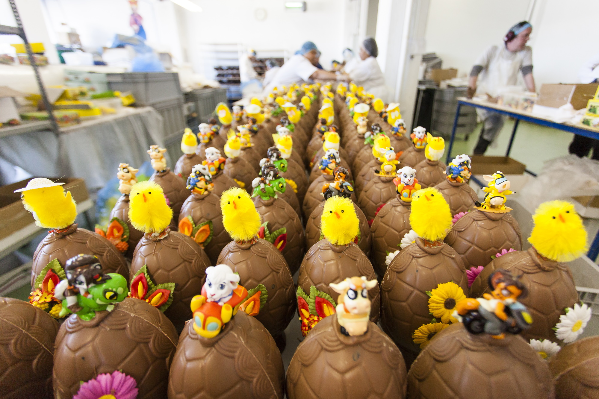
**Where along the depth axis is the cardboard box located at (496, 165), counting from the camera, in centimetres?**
The camera is 246.6 centimetres from the cardboard box located at (496, 165).

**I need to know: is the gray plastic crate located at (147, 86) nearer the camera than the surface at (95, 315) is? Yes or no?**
no

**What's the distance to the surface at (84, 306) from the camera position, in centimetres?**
It's roughly 76.8 centimetres from the lens.

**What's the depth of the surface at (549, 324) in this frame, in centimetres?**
Approximately 86.7 centimetres.

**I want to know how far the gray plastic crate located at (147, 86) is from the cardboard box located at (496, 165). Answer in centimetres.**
271.8 centimetres or so.

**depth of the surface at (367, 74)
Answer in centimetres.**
Close to 324.8 centimetres.

